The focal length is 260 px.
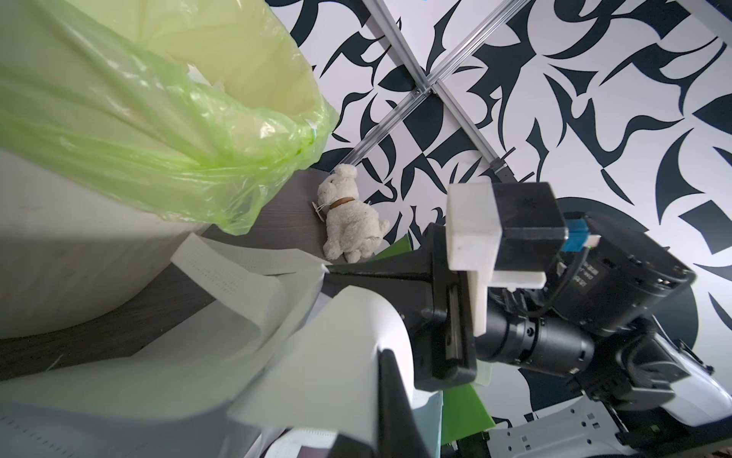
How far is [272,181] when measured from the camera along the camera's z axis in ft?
0.57

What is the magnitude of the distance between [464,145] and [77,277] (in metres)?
0.82

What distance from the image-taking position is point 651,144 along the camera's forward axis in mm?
599

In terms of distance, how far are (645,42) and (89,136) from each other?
97.8 cm

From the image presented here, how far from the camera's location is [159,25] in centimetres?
27.0

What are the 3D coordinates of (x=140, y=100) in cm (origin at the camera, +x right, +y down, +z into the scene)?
(-9.2, -4.4, 10.0)

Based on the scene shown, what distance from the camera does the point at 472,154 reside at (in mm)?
778

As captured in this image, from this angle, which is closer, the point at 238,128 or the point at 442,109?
the point at 238,128

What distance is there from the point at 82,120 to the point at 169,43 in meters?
0.26

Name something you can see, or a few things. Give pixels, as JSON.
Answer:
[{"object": "paper", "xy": [337, 356]}]

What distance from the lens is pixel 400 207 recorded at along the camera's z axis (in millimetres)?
884

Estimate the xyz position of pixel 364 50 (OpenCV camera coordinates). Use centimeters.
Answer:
(-2.1, -37.6, 60.4)

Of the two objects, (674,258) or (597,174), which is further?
(597,174)

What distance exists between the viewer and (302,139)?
0.18 meters

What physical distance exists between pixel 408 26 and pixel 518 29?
352mm

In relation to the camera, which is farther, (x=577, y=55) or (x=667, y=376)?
(x=577, y=55)

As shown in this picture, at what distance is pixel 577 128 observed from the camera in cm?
66.3

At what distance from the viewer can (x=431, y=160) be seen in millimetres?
834
